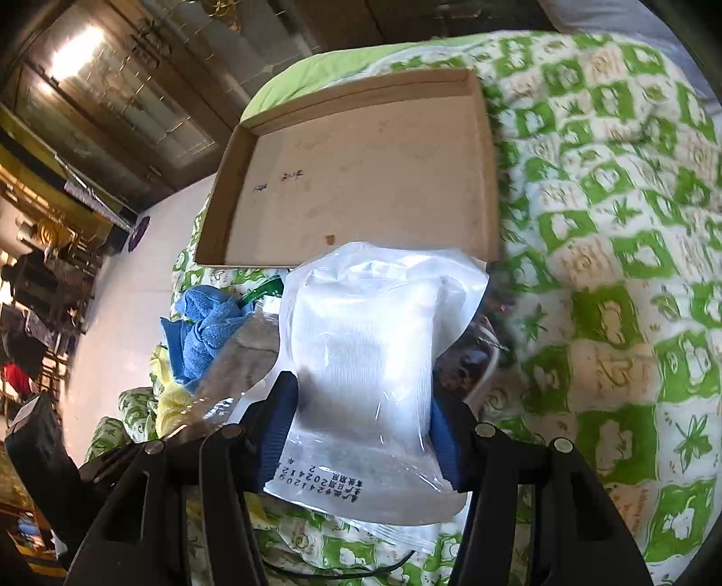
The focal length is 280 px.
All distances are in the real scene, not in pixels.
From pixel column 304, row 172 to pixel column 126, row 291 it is 70.4 inches.
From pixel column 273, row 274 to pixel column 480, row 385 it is 8.2 inches.
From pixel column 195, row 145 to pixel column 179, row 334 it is 49.0 inches.
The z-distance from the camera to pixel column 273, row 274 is 10.2 inches.
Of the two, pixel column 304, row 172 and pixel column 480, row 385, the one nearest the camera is pixel column 480, row 385.
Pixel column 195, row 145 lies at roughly 39.4 inches from the camera.
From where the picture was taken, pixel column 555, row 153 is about 7.0 inches away.
